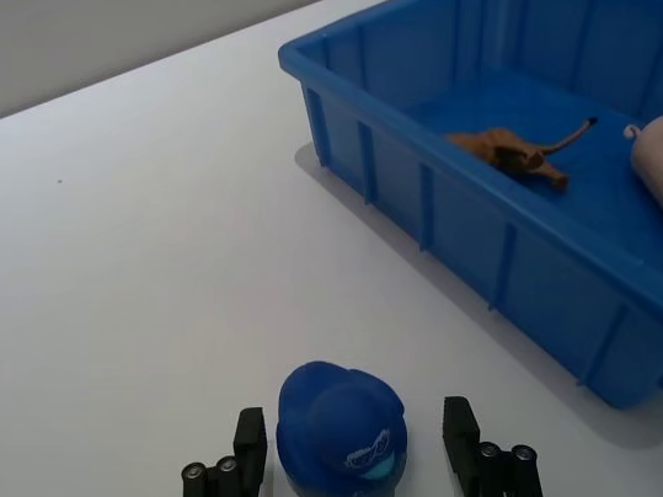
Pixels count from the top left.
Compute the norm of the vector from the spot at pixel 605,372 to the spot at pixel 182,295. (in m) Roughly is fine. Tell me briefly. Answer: Looks like 0.18 metres.
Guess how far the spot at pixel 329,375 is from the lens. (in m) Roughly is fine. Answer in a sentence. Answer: The spot at pixel 329,375 sits about 0.17 metres away.
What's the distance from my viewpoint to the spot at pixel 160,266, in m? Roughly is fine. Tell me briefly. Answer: About 0.25 metres from the camera.
